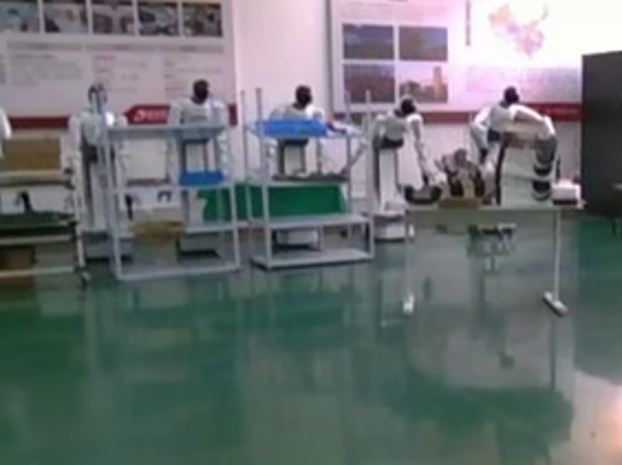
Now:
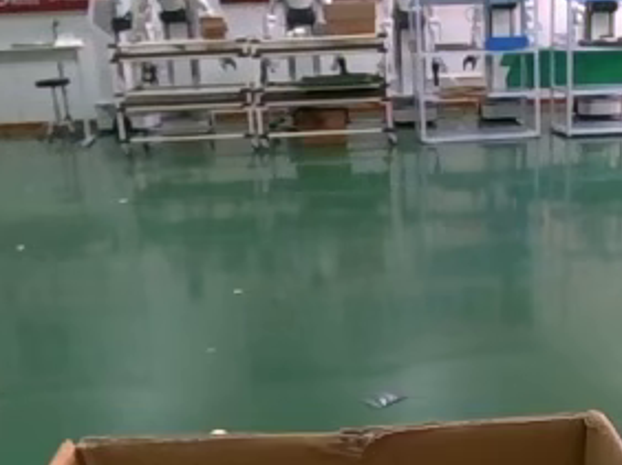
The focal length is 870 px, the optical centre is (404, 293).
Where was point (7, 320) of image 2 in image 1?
out of view
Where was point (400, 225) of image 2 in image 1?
[98, 368]
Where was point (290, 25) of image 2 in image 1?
out of view
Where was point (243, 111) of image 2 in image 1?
out of view
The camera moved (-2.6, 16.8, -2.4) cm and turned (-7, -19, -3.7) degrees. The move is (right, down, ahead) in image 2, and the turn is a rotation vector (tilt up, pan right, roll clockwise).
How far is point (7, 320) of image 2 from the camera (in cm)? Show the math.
Same point in image 1: out of view, so can't triangulate
Depth ≈ 326.8 cm
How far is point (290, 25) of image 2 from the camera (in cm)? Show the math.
Same point in image 1: out of view, so can't triangulate
Depth ≈ 642.8 cm
